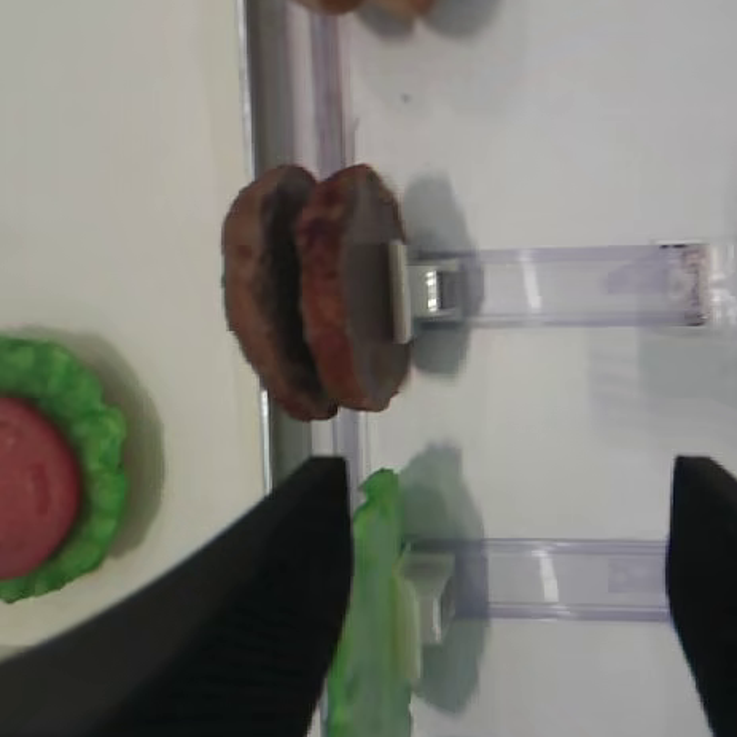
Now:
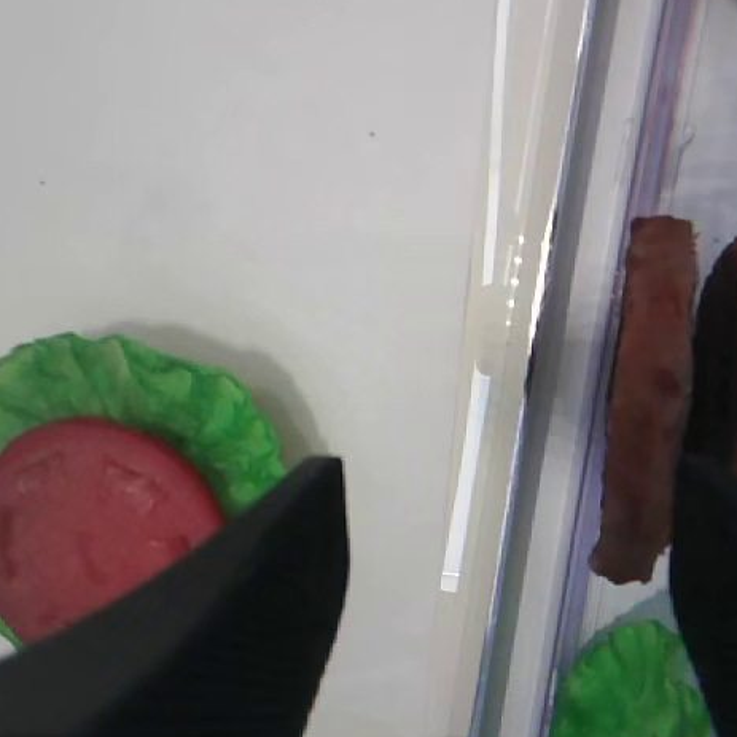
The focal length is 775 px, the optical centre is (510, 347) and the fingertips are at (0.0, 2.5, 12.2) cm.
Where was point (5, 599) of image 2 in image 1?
out of view
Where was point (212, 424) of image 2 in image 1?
[52, 382]
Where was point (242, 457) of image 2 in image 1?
[75, 403]
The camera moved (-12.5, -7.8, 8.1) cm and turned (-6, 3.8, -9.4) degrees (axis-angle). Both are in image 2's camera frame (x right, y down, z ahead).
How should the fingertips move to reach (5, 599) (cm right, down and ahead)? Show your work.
Match in image 1: out of view, so can't triangulate
Estimated depth ≈ 24.6 cm
Right of the camera ≈ -15.9 cm
Down from the camera ≈ 7.9 cm
Offset = (right, down, depth) - fingertips = (-15.9, 7.9, 24.6) - (0.0, 2.5, 12.2) = (-15.9, 5.4, 12.4) cm
Between the fingers? no
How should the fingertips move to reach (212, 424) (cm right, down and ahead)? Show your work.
Match in image 1: (52, 382)
Lens distortion: small
Without the rotation = (52, 382) rotated by (6, -3.8, 9.4) degrees = (-16, 217)
Disparity in x = -16 - 212 = -228 px
Pixels from centre = -16 - 510 = -526 px
Depth = (focal length * move right - pixels from centre * move ahead) / disparity = (775 * (-12.5) - (-526) * 8.1) / (-228) = (-9687.5 - (-4260.6)) / (-228) = -5426.9 / (-228) = 23.8 cm
Right of the camera = (x - centre x) * depth / focal length = (212 - 510) * 23.8 / 775 = -9.2 cm
Down from the camera = (y - centre y) * depth / focal length = (424 - 347) * 23.8 / 775 = 2.4 cm
Offset = (right, down, depth) - fingertips = (-9.2, 2.4, 23.8) - (0.0, 2.5, 12.2) = (-9.2, -0.1, 11.6) cm
Between the fingers? no
